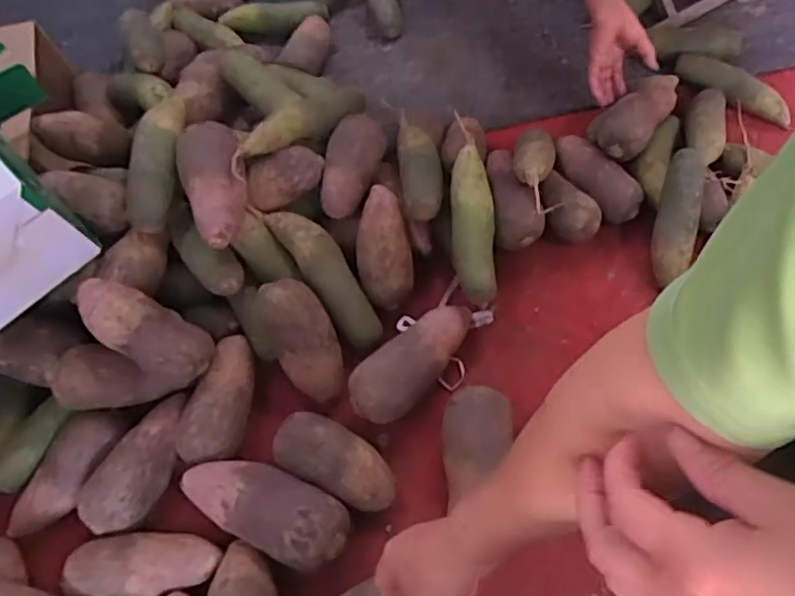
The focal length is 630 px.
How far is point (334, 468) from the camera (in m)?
0.681
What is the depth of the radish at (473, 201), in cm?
80.7
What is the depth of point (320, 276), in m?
0.784
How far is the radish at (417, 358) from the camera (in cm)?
75.6
